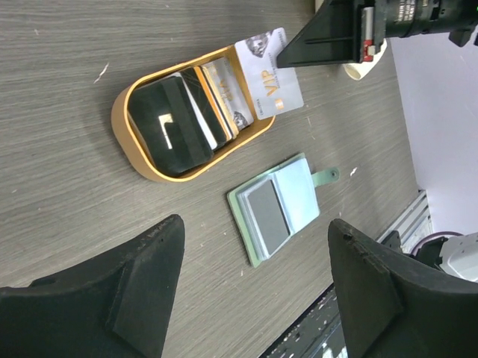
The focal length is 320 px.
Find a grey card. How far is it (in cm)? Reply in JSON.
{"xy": [265, 205], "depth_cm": 41.6}
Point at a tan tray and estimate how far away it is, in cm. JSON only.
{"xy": [144, 165], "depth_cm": 29.2}
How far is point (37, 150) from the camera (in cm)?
26.1
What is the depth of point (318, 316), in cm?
50.6
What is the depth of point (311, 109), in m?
0.52
